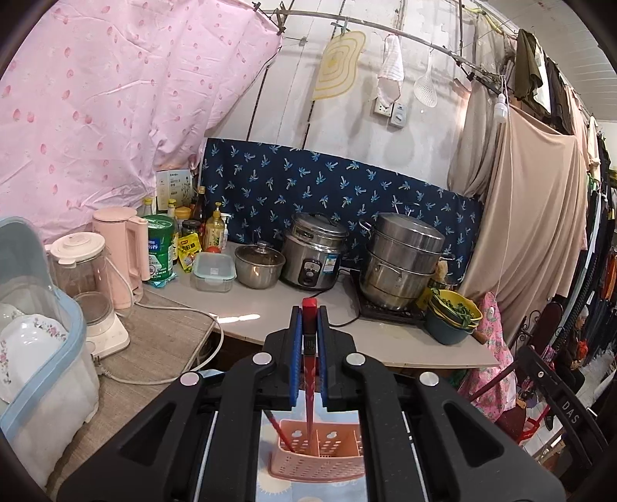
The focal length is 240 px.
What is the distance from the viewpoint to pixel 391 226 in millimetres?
778

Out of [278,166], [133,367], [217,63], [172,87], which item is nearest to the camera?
[133,367]

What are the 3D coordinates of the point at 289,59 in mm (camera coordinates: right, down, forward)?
(-106, -991, 935)

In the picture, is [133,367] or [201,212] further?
[201,212]

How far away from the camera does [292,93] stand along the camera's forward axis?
100.5cm

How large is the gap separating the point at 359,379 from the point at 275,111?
1233mm

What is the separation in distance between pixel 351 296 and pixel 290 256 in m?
0.31

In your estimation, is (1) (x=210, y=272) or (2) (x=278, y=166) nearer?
(1) (x=210, y=272)

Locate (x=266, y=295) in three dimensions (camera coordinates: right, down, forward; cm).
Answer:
(-15.2, 15.7, 81.6)

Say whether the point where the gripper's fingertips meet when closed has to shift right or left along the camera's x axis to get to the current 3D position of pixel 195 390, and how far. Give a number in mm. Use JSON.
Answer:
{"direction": "left", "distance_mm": 34}

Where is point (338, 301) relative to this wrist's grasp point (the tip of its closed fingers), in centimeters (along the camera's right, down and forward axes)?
(11.2, 16.3, 77.8)

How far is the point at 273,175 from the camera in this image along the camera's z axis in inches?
41.07

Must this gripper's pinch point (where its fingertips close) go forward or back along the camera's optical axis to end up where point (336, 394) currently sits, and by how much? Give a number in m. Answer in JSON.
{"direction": "back", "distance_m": 0.067}

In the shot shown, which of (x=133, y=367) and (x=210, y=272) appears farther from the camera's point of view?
(x=210, y=272)

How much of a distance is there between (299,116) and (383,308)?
95.9 centimetres

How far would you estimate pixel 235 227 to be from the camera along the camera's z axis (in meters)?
1.16

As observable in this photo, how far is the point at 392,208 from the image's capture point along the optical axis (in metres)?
1.07

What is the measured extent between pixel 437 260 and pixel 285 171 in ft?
2.44

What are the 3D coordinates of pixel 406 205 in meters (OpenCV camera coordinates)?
(0.465, -0.215, 1.059)

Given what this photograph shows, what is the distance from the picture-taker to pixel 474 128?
2.987 feet

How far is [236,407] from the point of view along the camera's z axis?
2.01 inches

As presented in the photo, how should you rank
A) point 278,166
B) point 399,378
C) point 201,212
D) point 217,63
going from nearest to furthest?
point 399,378
point 217,63
point 201,212
point 278,166

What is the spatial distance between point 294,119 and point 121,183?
847mm

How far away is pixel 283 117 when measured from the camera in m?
1.05

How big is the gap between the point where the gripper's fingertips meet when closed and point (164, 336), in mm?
501

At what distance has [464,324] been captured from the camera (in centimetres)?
66.7

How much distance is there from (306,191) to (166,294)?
730mm
